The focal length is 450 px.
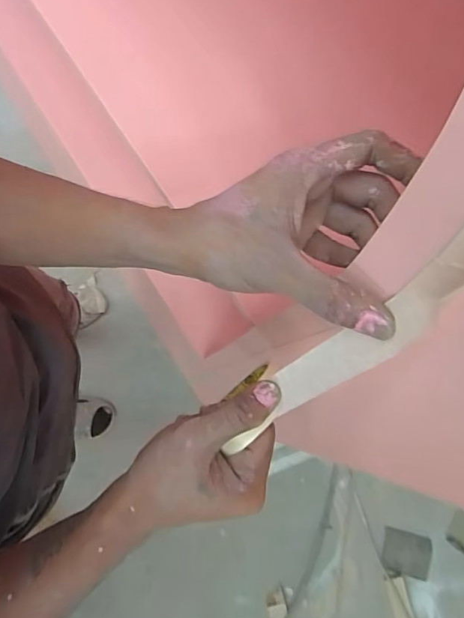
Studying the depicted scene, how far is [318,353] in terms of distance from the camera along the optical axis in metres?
0.282

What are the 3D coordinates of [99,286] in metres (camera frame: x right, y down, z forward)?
(-0.420, -0.077, 1.374)

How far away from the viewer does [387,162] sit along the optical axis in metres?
0.257

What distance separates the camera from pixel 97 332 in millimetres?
1354

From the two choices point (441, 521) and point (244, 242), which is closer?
point (244, 242)

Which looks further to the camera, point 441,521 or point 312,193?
point 441,521

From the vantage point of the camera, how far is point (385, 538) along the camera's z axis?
1.409m

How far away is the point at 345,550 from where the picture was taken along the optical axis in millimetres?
1430

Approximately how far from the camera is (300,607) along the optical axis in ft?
4.564

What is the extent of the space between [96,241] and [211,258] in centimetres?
9.1

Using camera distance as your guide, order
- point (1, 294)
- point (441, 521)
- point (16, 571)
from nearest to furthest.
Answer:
point (16, 571) < point (1, 294) < point (441, 521)

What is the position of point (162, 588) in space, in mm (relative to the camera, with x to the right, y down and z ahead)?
(-201, 761, 1332)

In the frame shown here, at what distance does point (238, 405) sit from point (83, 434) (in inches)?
43.33

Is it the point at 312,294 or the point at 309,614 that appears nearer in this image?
the point at 312,294

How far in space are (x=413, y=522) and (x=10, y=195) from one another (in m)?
1.537

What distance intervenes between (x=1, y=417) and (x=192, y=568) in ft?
3.732

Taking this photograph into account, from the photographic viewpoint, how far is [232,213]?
258 mm

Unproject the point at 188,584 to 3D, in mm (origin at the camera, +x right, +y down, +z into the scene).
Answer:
(-129, 748, 1335)

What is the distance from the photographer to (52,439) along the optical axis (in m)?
0.523

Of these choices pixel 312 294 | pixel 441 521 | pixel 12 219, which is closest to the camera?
pixel 312 294

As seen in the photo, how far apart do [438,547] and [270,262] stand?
58.99 inches

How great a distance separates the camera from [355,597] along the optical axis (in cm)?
139.2

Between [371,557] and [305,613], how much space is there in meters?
0.239
